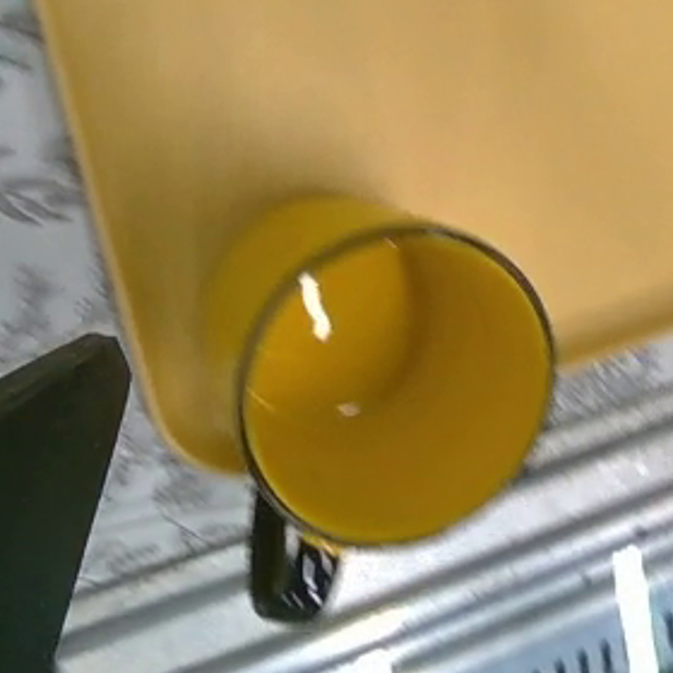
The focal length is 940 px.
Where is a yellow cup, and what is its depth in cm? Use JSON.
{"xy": [383, 359], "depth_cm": 32.5}
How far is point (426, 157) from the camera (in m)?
0.324
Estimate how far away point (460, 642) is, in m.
0.370
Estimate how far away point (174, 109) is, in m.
0.290
